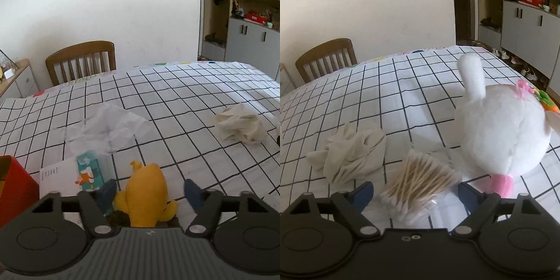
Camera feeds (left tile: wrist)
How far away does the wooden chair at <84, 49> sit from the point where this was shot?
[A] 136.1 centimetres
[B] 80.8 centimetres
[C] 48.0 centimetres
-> [B] 80.8 centimetres
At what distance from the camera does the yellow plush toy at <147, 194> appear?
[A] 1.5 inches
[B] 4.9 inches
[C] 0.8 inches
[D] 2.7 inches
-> [B] 4.9 inches
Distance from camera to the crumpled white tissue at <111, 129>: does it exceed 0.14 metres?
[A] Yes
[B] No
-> [A] Yes
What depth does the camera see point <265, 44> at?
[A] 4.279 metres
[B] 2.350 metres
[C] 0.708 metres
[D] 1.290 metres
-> [D] 1.290 metres
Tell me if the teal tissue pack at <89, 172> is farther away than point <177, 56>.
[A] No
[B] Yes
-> [A] No
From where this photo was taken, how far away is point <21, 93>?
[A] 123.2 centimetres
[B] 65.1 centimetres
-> [B] 65.1 centimetres
